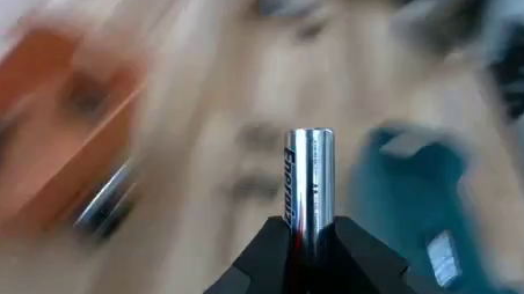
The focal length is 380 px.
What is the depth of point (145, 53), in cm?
36.8
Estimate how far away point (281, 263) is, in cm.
7.5
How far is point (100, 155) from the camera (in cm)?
26.4
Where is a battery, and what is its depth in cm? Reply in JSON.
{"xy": [308, 141], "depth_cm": 9.3}
